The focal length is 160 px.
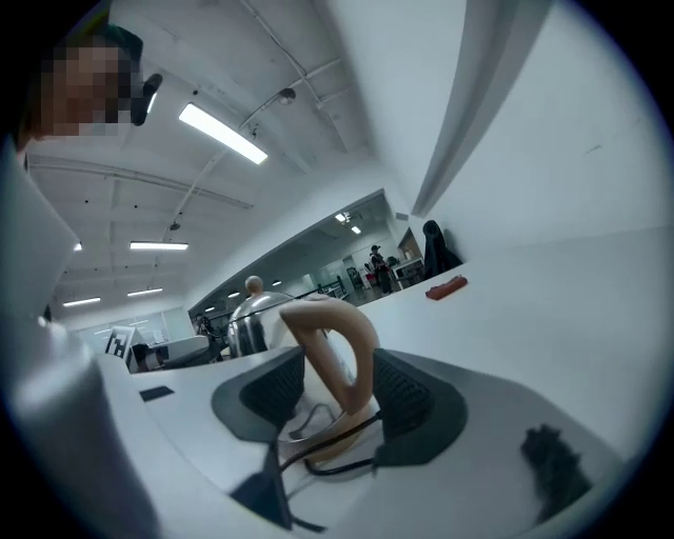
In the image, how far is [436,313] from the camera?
394mm

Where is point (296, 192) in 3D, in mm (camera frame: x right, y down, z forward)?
(-841, -1532, 2946)

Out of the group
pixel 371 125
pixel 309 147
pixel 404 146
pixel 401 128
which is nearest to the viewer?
pixel 401 128

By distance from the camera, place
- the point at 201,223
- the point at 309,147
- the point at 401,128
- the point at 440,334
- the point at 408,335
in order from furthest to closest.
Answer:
1. the point at 201,223
2. the point at 309,147
3. the point at 401,128
4. the point at 408,335
5. the point at 440,334

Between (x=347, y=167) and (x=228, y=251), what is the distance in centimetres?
350.2

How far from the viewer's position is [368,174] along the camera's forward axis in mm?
2470

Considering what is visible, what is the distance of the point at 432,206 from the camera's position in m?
1.64

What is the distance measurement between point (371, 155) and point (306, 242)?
3.32 meters

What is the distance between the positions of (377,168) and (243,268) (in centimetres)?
358.1

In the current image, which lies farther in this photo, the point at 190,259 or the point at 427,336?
the point at 190,259

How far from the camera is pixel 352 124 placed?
6.303 ft

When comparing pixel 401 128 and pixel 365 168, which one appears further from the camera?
pixel 365 168

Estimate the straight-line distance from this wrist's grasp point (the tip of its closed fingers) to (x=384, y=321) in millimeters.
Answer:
469

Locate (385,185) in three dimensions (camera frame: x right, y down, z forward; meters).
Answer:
(0.775, -1.357, 2.374)

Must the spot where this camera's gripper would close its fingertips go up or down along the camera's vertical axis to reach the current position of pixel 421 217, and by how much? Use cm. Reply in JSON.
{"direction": "up", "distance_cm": 79.9}

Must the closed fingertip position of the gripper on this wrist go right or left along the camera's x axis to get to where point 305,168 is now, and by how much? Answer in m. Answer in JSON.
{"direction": "left", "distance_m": 0.612}

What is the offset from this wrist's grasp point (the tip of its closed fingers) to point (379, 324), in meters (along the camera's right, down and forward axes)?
(0.147, 0.138, 0.408)

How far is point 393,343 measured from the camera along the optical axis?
34.8 cm

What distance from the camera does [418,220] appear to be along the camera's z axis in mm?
2151

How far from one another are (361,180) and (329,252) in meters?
3.04

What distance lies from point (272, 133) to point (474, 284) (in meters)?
2.61

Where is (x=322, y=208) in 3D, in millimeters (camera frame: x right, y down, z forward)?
(-286, -1084, 2774)

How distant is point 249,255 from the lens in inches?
133.97

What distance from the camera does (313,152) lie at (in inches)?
98.15

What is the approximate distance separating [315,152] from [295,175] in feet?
2.15

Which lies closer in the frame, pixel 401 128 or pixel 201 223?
pixel 401 128

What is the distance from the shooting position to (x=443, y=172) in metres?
1.03
